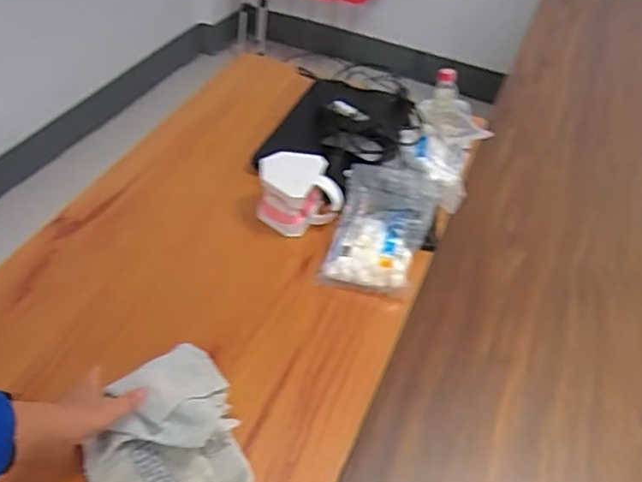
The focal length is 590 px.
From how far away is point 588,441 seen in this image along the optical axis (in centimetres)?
74.6

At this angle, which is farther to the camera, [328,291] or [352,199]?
[352,199]

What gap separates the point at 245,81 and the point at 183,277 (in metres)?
0.493

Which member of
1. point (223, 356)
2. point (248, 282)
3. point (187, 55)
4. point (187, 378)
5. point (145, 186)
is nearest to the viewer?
point (187, 378)

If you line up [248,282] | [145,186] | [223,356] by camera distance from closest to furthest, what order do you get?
1. [223,356]
2. [248,282]
3. [145,186]

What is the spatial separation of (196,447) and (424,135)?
72.1 centimetres

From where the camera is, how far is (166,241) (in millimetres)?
943

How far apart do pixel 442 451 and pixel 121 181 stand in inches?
27.13

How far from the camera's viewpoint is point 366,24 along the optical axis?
278.1cm

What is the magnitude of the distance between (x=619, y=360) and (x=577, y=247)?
0.706ft

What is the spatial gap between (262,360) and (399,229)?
0.300 m

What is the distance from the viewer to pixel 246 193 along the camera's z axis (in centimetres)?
107.9

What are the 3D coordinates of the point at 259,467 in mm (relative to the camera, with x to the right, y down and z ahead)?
(-73, 270, 687)

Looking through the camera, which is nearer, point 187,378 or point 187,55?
point 187,378

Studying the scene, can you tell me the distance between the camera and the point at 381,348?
32.35 inches

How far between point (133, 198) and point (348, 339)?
0.448 metres

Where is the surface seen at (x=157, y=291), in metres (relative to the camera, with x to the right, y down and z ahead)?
(-0.252, 0.078, 0.899)

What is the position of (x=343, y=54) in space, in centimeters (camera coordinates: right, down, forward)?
(9.9, -86.4, 286.7)

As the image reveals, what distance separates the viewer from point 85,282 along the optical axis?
87.8 centimetres

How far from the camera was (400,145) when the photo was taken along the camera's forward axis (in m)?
1.104

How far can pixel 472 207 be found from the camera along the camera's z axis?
103.8 cm

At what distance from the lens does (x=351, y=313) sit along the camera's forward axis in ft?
2.816

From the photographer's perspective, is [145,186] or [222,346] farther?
[145,186]
